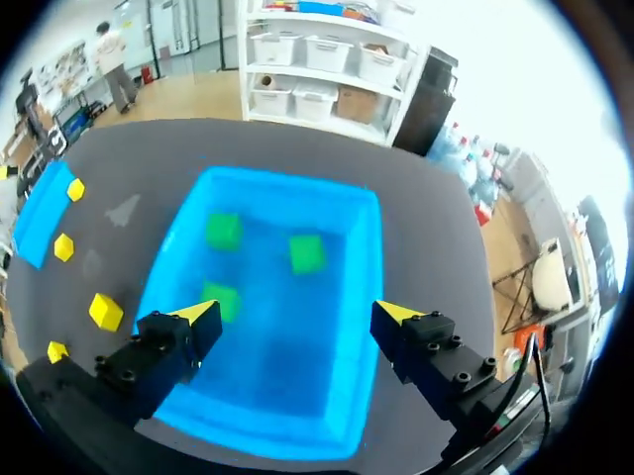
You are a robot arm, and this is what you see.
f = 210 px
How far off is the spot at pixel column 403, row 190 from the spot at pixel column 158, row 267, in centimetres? 32.0 cm
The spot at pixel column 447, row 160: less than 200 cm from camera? yes
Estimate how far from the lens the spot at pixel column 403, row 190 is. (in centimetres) 28.9 cm
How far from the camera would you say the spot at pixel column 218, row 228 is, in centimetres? 19.6 cm
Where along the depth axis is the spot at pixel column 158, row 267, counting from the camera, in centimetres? 13.5 cm
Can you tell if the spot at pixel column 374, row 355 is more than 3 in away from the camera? yes
